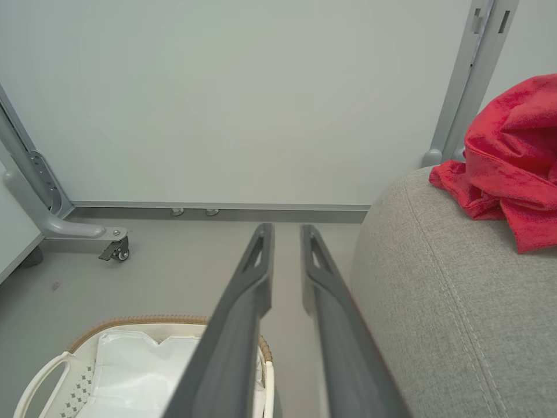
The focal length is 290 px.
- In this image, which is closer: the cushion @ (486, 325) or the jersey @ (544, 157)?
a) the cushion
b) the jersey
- a
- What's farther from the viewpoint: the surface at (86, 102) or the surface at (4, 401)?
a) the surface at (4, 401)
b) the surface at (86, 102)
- b
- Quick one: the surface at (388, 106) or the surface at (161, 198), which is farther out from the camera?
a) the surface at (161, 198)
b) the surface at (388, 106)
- a
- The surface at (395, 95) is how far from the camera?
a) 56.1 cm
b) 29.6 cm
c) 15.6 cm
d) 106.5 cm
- a
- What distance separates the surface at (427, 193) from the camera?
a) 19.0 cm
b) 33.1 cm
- b
